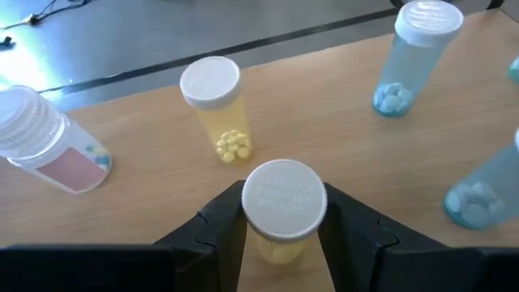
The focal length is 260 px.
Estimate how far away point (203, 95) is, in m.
0.109
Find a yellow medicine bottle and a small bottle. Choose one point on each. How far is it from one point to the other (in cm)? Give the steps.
Yellow medicine bottle: at (209, 78), depth ≈ 11.3 cm
Small bottle: at (47, 145), depth ≈ 12.9 cm
Offset in the image plane ≈ 8.8 cm
Depth offset = 12.9 − 11.3 = 1.6 cm
Distance = √(offset in the image plane² + depth offset²) = √(8.8² + 1.6²) = 8.9 cm
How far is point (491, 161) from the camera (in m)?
0.111
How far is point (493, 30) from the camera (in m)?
0.197
